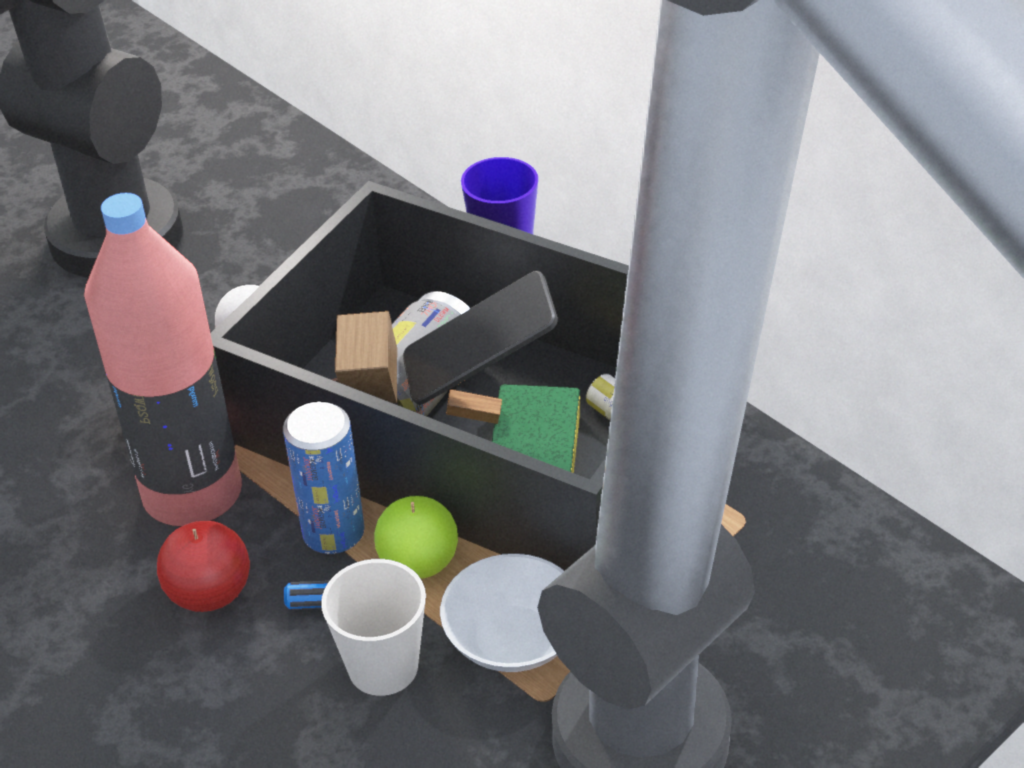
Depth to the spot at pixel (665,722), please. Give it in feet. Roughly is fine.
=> 4 feet
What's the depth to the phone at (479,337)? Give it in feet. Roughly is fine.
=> 4 feet
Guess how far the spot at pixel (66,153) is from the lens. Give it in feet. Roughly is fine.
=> 5 feet
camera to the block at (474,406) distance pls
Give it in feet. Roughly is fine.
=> 5 feet
